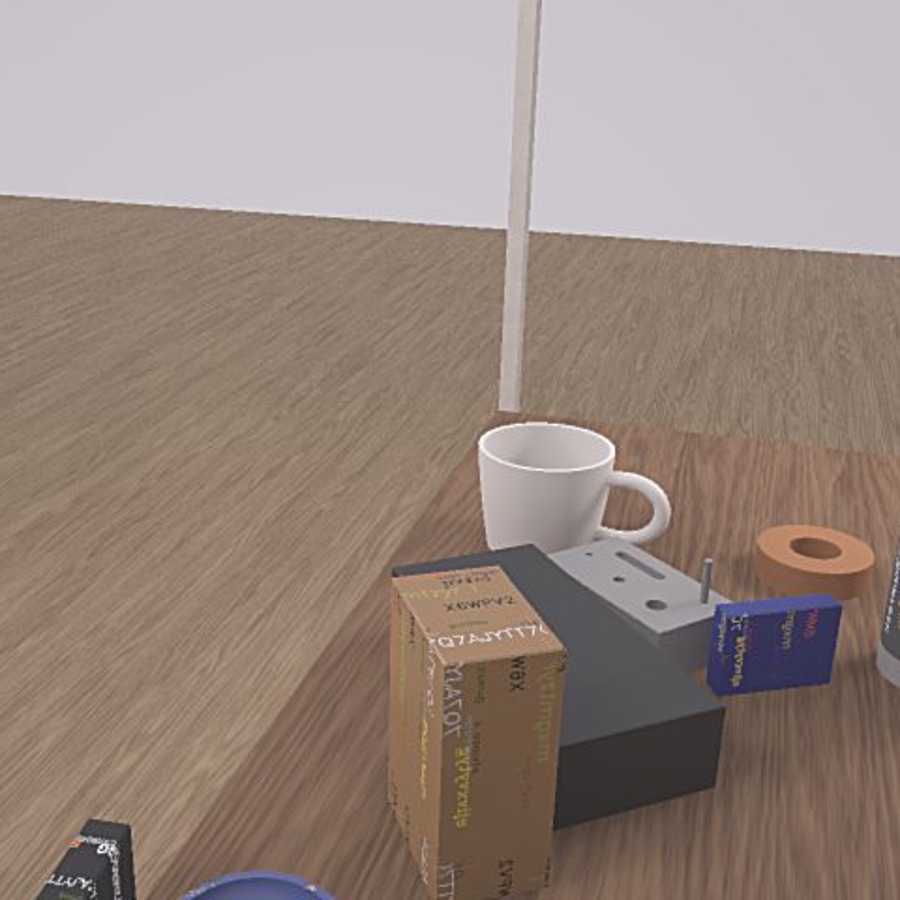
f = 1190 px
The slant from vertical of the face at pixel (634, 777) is 0°.
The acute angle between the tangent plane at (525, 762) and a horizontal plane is 90°.
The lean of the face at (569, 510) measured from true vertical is 7°.
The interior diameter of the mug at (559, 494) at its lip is 8 centimetres.
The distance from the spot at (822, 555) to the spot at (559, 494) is 18 centimetres.
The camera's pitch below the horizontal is 21°.
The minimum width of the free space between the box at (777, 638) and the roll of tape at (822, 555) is 9 centimetres.
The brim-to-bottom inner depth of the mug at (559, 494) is 7 centimetres.
